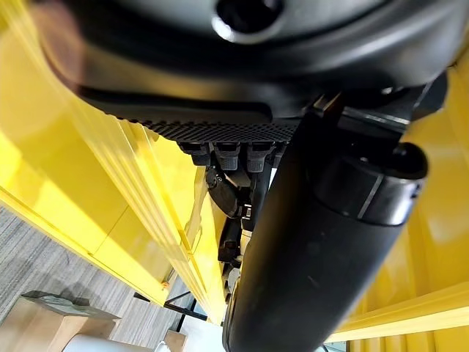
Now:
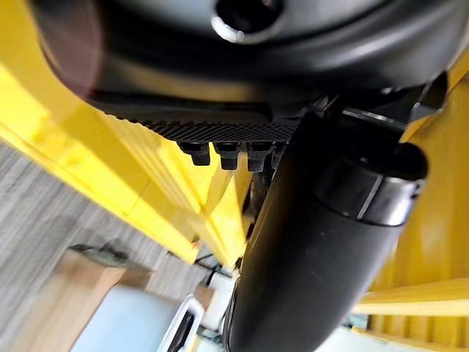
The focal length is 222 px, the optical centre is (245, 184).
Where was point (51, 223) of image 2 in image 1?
[3, 267]
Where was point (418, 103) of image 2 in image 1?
on the gripper
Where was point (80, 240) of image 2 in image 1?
[34, 287]
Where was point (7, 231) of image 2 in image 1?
out of view
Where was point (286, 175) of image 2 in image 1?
on the gripper
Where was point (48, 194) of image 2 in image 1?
[3, 235]
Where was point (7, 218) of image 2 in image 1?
out of view
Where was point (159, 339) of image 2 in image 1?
out of view
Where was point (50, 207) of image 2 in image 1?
[4, 249]
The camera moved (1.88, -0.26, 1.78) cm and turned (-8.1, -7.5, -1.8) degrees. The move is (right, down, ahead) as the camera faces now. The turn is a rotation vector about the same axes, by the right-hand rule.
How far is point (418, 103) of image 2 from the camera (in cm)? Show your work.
In image 1: it moves with the camera, so can't triangulate
Estimated depth ≈ 5.0 cm
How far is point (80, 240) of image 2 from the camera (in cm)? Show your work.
In image 1: (34, 287)
Lens distortion: small
With the camera's turn undone = (34, 287) rotated by (8.1, 7.5, 1.8) degrees = (89, 238)
Disparity in x = 89 - 80 = 9 px, too small to triangulate
Estimated depth ≈ 89.6 cm
